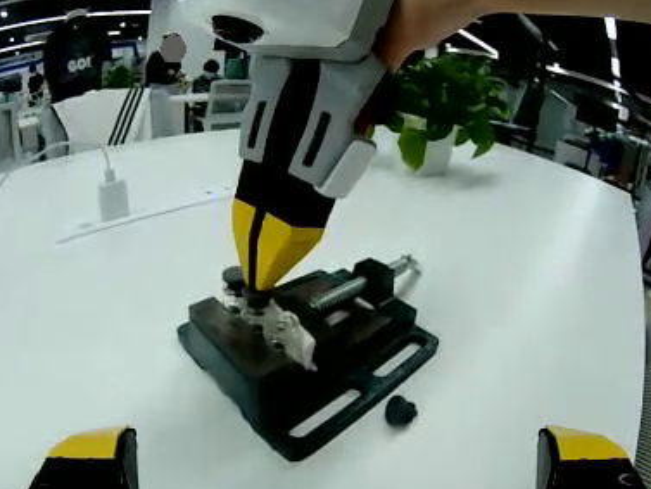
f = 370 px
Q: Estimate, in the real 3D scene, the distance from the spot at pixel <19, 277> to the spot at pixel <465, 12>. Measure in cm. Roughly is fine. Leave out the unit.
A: 45
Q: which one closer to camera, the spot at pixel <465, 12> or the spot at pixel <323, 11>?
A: spot at pixel <323, 11>
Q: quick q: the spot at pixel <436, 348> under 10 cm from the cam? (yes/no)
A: No
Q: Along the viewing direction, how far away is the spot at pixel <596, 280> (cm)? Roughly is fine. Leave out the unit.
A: 42
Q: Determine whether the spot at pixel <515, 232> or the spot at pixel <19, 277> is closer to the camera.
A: spot at pixel <19, 277>
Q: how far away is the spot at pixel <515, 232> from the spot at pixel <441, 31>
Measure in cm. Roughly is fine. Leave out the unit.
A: 47
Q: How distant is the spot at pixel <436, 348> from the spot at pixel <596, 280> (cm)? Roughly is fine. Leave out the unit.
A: 34
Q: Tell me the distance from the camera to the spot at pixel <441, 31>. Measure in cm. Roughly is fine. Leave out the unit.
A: 15
